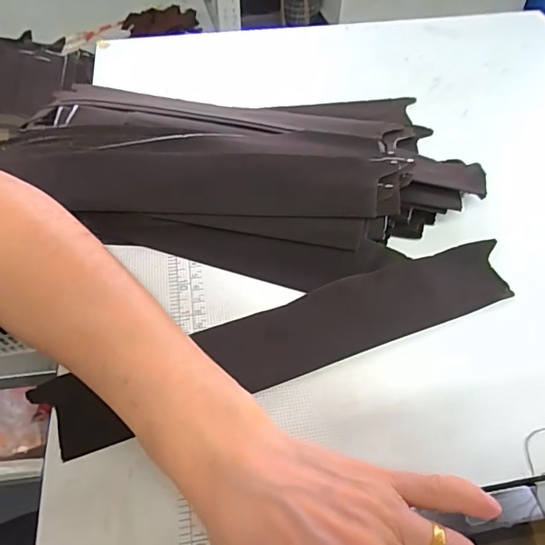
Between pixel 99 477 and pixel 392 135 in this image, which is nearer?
pixel 99 477

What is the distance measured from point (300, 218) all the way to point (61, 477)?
209mm

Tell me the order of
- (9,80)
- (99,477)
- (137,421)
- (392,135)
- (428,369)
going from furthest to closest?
(9,80), (392,135), (428,369), (99,477), (137,421)

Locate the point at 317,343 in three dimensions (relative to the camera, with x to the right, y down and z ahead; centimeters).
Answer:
(2.7, 4.3, 28.2)

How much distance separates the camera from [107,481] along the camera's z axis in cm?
23.7

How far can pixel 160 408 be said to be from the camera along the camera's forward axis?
204mm

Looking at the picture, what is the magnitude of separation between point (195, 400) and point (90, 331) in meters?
0.059

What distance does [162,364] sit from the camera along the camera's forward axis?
21.2 centimetres

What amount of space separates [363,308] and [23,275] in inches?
7.58

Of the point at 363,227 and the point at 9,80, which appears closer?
the point at 363,227

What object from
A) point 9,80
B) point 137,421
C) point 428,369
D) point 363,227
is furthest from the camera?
point 9,80

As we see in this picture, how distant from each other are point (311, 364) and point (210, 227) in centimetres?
12.2

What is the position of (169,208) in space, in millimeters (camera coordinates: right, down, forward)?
(-74, -46, 334)

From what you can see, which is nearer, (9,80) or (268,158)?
(268,158)

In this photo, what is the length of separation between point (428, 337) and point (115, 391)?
185 millimetres

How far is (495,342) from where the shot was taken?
0.286 meters

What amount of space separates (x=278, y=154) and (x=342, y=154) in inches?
1.82

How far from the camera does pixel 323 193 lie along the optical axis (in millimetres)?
323

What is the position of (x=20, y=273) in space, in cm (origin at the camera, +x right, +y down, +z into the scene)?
(-12.1, 0.1, 22.3)

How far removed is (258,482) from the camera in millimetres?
188

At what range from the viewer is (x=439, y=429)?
0.252 meters

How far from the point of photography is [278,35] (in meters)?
0.539

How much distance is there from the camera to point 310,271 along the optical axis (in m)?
0.312
